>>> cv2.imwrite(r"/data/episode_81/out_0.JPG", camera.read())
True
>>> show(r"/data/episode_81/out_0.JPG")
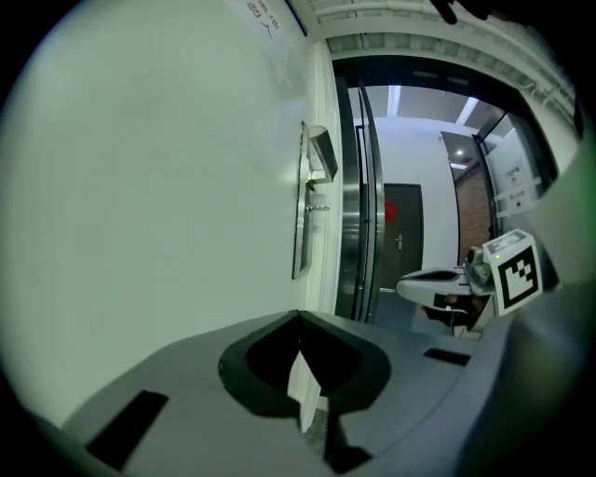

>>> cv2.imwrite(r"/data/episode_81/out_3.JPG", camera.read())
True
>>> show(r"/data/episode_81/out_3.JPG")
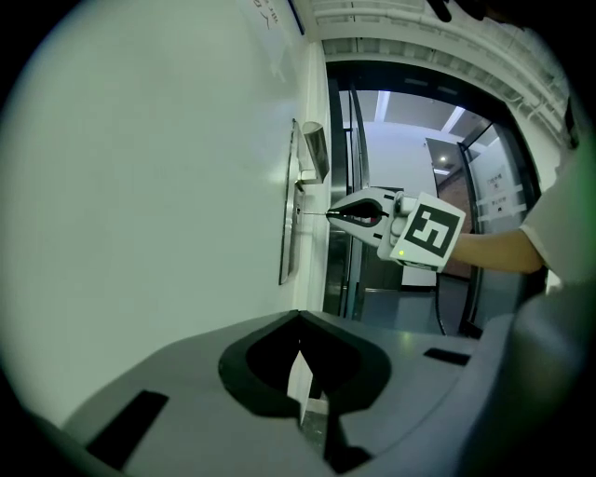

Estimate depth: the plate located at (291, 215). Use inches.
10 in
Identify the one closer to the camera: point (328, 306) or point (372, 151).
point (328, 306)
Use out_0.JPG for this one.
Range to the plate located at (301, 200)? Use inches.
10 in
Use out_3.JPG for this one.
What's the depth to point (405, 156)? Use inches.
110 in
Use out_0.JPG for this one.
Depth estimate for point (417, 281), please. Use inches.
6 in
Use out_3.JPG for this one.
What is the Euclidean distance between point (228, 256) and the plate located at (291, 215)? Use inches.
6 in
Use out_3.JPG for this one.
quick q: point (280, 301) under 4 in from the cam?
no
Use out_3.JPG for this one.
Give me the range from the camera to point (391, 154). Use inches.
113 in
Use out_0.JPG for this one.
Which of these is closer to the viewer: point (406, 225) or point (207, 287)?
point (207, 287)
